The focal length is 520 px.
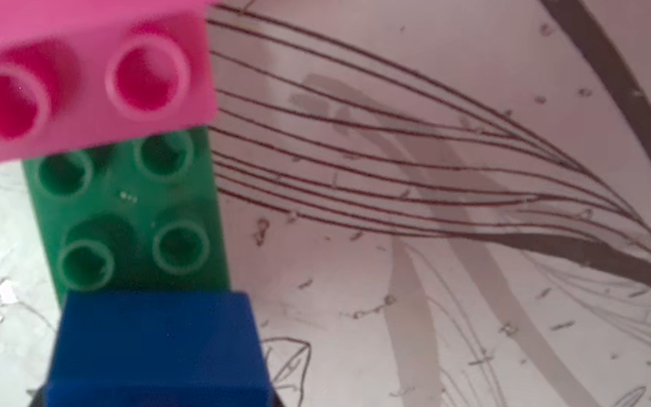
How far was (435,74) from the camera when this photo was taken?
11.5 centimetres

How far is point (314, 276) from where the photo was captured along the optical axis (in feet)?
0.411

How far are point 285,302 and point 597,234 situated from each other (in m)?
0.071

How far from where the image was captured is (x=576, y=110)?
0.129m

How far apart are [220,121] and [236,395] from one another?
0.162 ft

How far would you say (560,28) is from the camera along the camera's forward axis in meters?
0.120

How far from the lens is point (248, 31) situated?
9.8 cm

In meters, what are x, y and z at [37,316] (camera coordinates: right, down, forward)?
(-0.063, 0.025, 0.107)

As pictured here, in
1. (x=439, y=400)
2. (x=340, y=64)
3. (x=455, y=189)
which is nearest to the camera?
(x=340, y=64)

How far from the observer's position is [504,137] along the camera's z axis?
0.126m

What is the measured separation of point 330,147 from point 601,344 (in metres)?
0.086

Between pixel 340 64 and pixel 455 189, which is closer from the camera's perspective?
pixel 340 64

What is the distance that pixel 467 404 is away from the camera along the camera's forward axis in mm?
154

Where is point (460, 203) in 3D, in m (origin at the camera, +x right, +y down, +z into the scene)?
(0.027, -0.001, 0.129)

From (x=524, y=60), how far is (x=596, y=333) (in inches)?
2.73

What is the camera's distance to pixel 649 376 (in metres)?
0.168

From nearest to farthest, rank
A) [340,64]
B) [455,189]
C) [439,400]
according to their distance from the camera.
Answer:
[340,64], [455,189], [439,400]

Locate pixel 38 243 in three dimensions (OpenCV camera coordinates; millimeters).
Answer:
(-60, 9, 100)

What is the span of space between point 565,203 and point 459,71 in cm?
4.0

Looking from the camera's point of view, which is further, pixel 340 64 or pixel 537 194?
pixel 537 194

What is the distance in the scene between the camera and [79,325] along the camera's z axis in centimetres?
7.5

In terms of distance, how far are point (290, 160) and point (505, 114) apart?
0.149ft

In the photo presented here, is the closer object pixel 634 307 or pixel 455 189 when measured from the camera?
pixel 455 189
